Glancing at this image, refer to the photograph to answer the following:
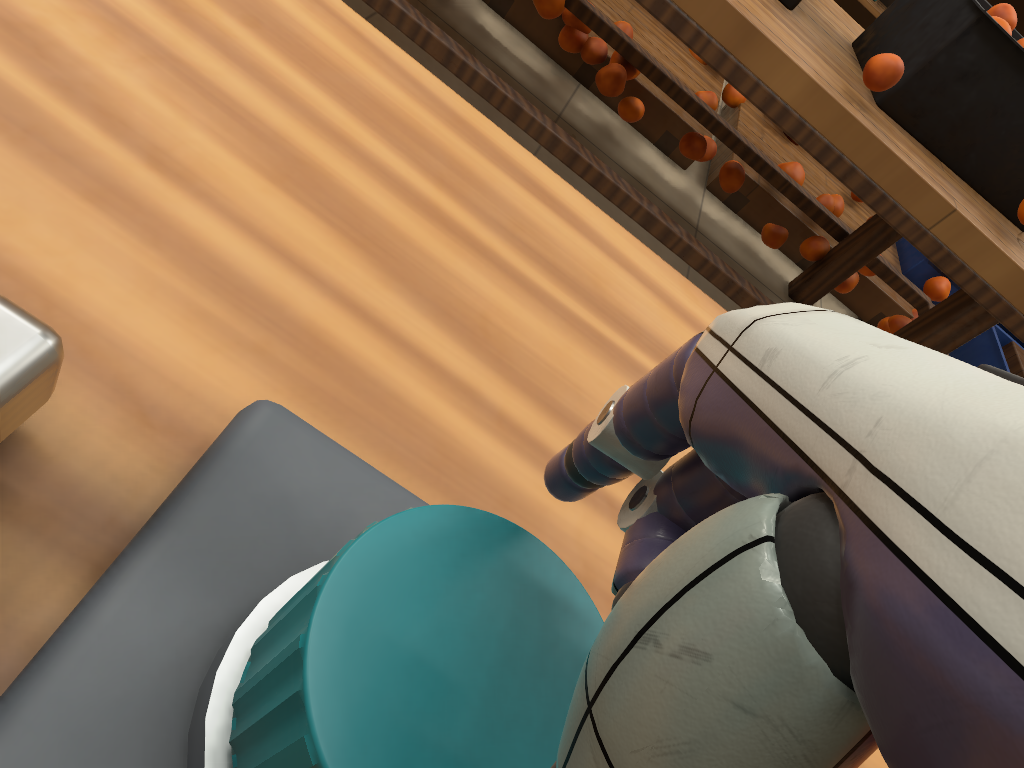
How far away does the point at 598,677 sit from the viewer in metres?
0.088

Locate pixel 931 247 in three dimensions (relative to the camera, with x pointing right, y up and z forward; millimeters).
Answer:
(930, 302, 1679)

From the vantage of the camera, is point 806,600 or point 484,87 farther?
point 484,87

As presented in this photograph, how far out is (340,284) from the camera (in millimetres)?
359

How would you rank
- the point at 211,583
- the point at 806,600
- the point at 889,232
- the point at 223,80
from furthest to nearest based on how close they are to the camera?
the point at 889,232 → the point at 223,80 → the point at 211,583 → the point at 806,600

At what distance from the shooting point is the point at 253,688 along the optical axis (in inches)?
6.79

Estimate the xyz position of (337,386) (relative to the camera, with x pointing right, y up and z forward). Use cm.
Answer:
(-7.5, -0.1, 32.4)

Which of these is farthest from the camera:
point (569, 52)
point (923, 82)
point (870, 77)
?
point (569, 52)

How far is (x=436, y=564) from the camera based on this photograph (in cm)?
18.1

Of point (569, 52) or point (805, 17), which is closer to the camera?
point (805, 17)

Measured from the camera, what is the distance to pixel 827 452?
8.2cm

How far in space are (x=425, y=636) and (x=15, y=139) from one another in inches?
10.67

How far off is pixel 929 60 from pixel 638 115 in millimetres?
1067

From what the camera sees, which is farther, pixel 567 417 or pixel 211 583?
pixel 567 417

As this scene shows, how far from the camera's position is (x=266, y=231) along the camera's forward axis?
1.150 feet

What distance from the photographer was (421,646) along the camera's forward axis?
16.7cm

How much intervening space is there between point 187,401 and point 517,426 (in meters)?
0.154

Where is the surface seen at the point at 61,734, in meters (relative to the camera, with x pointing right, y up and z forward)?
(-0.104, -0.081, 0.175)

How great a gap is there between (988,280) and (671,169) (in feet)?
4.221

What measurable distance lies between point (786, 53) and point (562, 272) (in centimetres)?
131.3

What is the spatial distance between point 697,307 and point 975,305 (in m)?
1.615

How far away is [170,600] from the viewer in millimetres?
204

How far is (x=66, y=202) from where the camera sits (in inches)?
11.78
